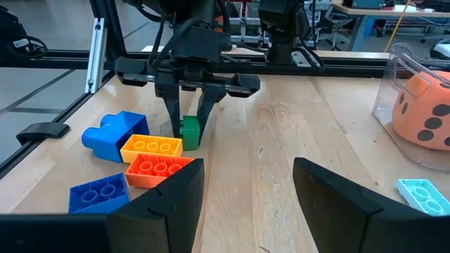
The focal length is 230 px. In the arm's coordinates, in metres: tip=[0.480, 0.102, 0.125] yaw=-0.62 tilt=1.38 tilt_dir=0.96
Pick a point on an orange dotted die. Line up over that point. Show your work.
Orange dotted die: at (420, 115)
Where the gripper would land: below the image
Offset right in the image ≈ 0.232 m
Offset up in the image ≈ 0.168 m
Image right, in the arm's axes = (cos(yaw), sin(yaw)) = (cos(-0.62), sin(-0.62)) = (0.814, -0.581)
Image up, in the arm's axes = (-sin(yaw), cos(yaw)) = (0.581, 0.814)
Move = offset right × image right + offset up × image up = 0.232 × (0.814, -0.581) + 0.168 × (0.581, 0.814) = (0.286, 0.002) m
New position = tip + move = (0.480, 0.102) + (0.286, 0.002) = (0.766, 0.104) m
Length of the move = √(0.286² + 0.002²) = 0.286 m
Lined up to begin with (within 0.02 m)? 0.286 ≥ 0.02, so no
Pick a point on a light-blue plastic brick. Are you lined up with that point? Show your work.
Light-blue plastic brick: at (425, 199)
Where the gripper would land: below the image
Offset right in the image ≈ 0.187 m
Offset up in the image ≈ 0.073 m
Image right, in the arm's axes = (cos(yaw), sin(yaw)) = (cos(-0.62), sin(-0.62)) = (0.814, -0.581)
Image up, in the arm's axes = (-sin(yaw), cos(yaw)) = (0.581, 0.814)
Move = offset right × image right + offset up × image up = 0.187 × (0.814, -0.581) + 0.073 × (0.581, 0.814) = (0.195, -0.049) m
New position = tip + move = (0.480, 0.102) + (0.195, -0.049) = (0.675, 0.053) m
Length of the move = √(0.195² + (-0.049)²) = 0.201 m
Lined up (within 0.02 m)? 0.201 ≥ 0.02, so no
